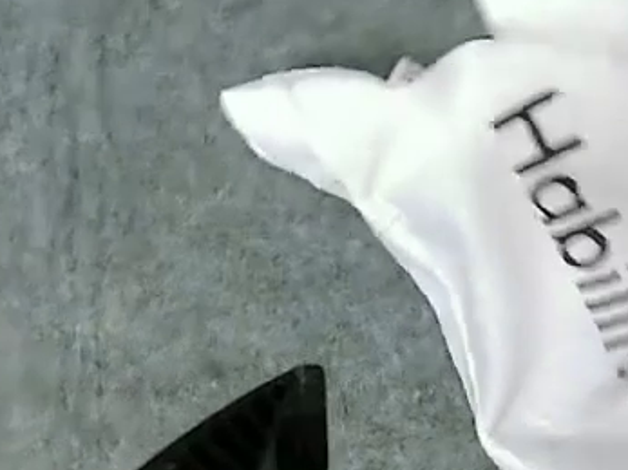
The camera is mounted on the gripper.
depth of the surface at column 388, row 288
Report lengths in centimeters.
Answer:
~25.5 centimeters
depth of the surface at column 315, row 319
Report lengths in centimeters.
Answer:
~25.7 centimeters
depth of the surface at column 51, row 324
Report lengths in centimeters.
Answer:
~26.4 centimeters
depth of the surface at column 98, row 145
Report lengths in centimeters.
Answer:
~26.1 centimeters
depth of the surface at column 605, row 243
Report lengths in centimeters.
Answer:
~22.2 centimeters
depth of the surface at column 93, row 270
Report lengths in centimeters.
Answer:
~26.2 centimeters
